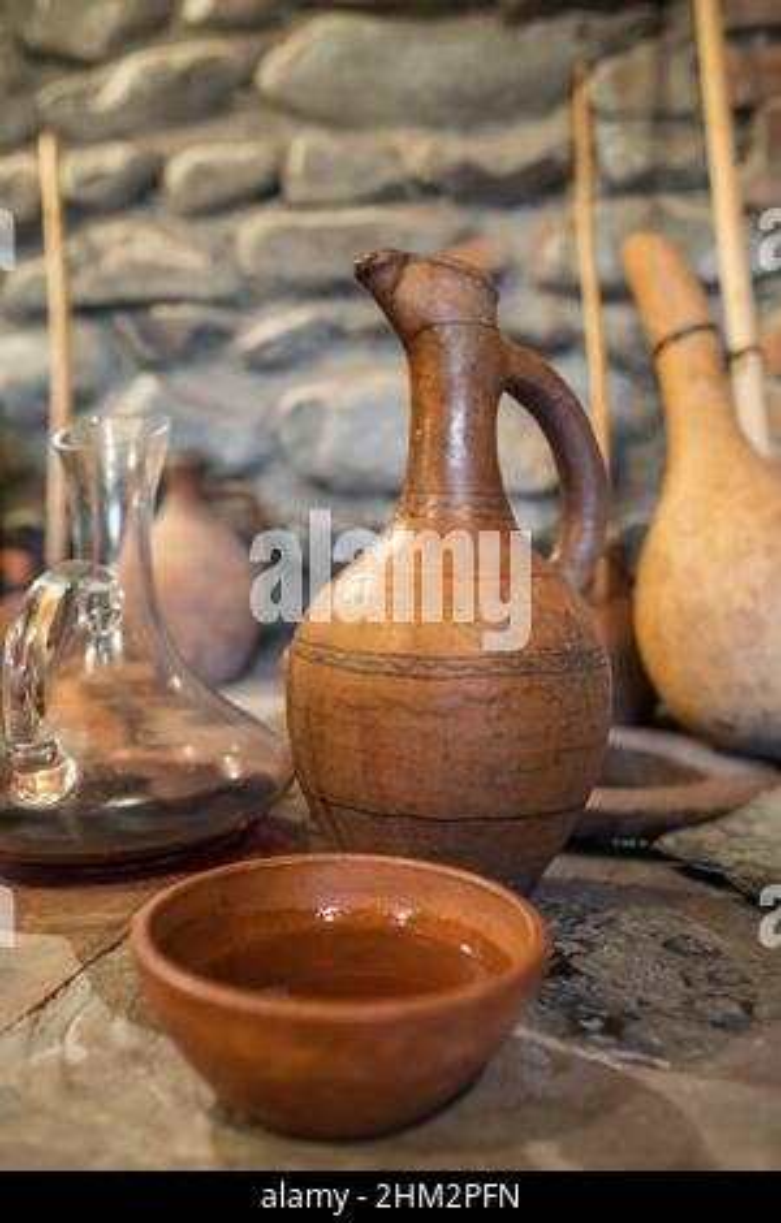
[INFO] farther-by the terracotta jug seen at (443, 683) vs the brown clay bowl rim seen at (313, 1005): 17.0cm.
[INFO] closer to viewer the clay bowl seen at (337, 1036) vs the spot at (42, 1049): The clay bowl seen at (337, 1036).
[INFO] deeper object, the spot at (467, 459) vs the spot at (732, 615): The spot at (732, 615).
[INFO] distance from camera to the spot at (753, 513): 97.6cm.
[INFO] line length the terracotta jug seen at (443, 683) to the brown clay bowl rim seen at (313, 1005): 20.6cm.
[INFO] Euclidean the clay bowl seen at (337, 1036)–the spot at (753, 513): 52.4cm.
